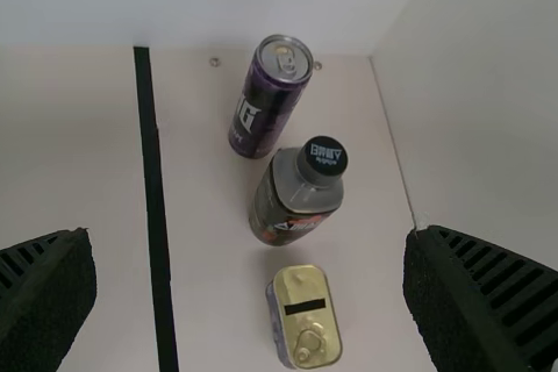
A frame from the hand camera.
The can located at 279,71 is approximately 51 mm in width.
